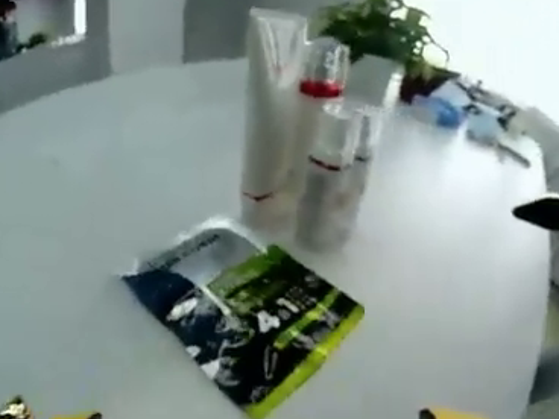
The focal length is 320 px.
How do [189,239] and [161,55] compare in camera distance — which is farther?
[161,55]

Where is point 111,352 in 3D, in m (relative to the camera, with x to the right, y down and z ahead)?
(-0.108, 0.088, 0.172)

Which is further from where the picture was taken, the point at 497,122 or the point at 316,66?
the point at 497,122

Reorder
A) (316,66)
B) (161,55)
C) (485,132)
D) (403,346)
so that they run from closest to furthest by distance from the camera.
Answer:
1. (403,346)
2. (316,66)
3. (485,132)
4. (161,55)

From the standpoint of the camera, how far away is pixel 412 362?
19.6cm

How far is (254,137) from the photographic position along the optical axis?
248 millimetres

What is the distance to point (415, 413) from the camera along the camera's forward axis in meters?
0.16

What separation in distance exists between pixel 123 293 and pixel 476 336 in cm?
28.9

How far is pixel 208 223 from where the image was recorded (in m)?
0.29

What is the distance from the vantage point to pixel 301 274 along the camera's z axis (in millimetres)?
248

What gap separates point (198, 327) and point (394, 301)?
15.5 centimetres

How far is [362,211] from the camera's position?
1.134 ft

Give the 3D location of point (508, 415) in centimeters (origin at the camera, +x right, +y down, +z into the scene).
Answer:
(18.1, 14.0, 16.0)

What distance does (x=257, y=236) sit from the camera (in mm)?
287

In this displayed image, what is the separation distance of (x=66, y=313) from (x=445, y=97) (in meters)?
0.96

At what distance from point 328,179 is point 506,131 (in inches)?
50.74

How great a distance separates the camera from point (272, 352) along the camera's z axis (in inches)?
7.40

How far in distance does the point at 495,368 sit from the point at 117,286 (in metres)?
0.31

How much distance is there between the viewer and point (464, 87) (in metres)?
1.17

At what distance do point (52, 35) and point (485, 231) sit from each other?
564.9 centimetres

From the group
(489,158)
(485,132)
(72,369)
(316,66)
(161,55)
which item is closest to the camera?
(72,369)

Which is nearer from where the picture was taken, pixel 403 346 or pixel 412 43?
pixel 403 346

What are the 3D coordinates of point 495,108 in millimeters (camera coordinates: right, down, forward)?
(931, -490, 1124)
